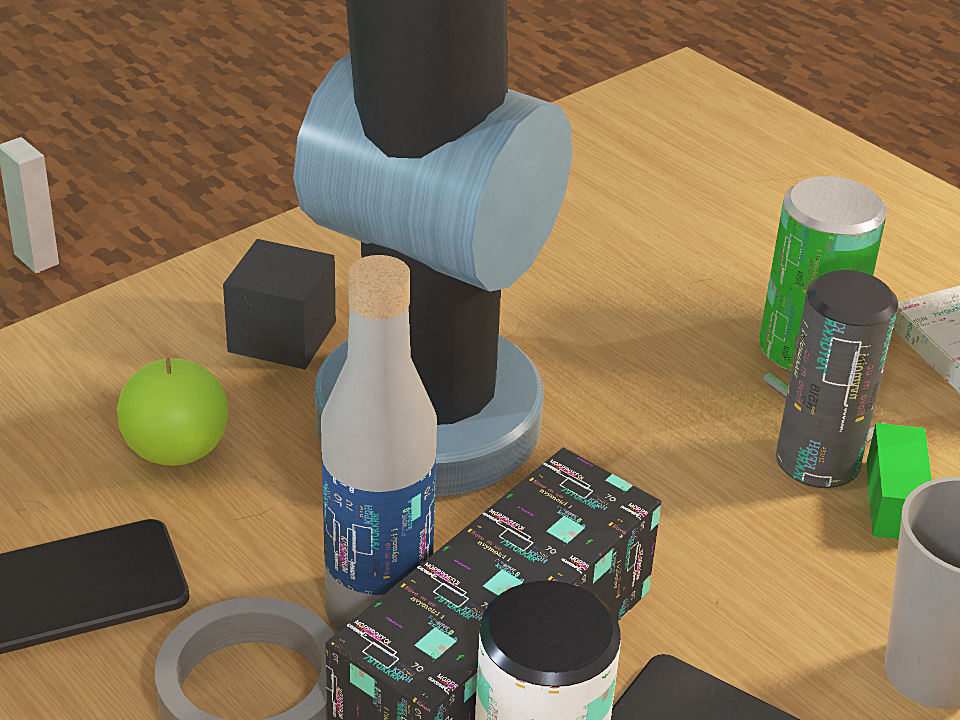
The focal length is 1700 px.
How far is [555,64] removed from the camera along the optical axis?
3.373 metres

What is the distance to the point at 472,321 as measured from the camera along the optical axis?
1.000 meters

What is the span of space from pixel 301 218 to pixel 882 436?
18.46 inches

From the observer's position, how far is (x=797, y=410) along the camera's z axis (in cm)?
103.2

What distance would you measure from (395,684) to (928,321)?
52.4cm

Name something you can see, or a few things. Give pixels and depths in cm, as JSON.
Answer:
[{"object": "can", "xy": [835, 377], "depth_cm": 100.1}]

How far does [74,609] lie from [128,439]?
124 millimetres

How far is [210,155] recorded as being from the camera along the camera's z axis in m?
3.056

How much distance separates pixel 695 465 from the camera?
1.072 meters

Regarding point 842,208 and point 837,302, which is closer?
point 837,302

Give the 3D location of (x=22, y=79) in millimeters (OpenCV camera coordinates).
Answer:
(-872, -534, 3246)

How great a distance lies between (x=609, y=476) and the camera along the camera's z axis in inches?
37.44

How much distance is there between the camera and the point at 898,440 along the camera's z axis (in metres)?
1.047

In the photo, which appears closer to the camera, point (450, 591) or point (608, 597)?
point (450, 591)

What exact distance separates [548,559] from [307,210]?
9.69 inches

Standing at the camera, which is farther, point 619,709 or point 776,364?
point 776,364

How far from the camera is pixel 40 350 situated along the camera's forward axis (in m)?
1.138

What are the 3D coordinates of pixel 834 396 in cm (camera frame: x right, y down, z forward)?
(21.0, 2.2, 100.9)
